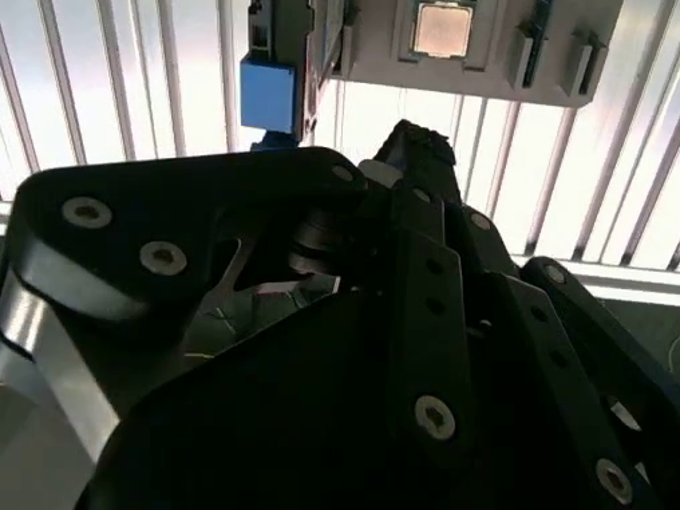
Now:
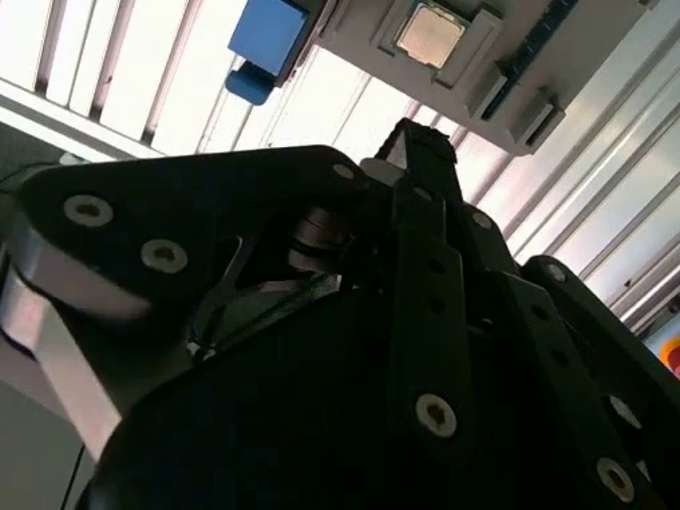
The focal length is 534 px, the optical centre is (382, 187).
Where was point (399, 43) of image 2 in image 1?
[416, 48]
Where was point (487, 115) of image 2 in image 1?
[528, 82]
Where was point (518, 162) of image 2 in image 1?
[583, 113]
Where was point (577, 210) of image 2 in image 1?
[667, 138]
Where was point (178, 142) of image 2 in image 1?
hidden
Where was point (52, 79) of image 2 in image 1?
hidden
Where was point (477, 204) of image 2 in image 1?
[558, 169]
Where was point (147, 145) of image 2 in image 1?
hidden
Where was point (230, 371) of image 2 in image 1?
on the gripper
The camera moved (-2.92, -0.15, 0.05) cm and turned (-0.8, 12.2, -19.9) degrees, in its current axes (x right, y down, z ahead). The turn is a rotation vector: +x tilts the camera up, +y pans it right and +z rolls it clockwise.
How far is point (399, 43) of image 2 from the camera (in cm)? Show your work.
Match in image 1: (416, 48)
Lens distortion: small
Without the rotation = (416, 48) rotated by (0.8, -12.2, 19.9) degrees = (351, 41)
Parallax in x = 351 - 399 = -48 px
Pixels from centre = 351 - 382 = -31 px
Depth = (focal length · move right - pixels from centre · move ahead) / parallax = (534 · (-2.92) - (-31) · 0.05) / (-48) = (-1559.28 - (-1.55)) / (-48) = -1557.73 / (-48) = 32.5 cm
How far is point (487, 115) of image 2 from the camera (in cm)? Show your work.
Match in image 1: (528, 82)
Lens distortion: small
Without the rotation = (528, 82) rotated by (0.8, -12.2, 19.9) degrees = (440, 114)
Parallax in x = 440 - 487 = -47 px
Pixels from centre = 440 - 382 = 58 px
Depth = (focal length · move right - pixels from centre · move ahead) / parallax = (534 · (-2.92) - 58 · 0.05) / (-47) = (-1559.28 - 2.9) / (-47) = -1562.18 / (-47) = 33.2 cm
